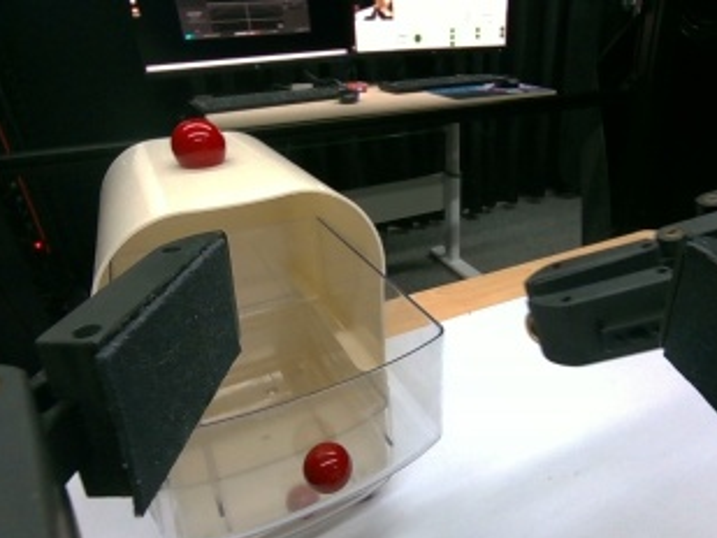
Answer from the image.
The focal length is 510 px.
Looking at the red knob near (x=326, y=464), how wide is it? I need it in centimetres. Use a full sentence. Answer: Edge to edge, the red knob near (x=326, y=464) spans 1.6 centimetres.
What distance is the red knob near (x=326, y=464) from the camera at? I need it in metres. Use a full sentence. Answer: Measured from the camera, the red knob near (x=326, y=464) is 0.173 metres away.
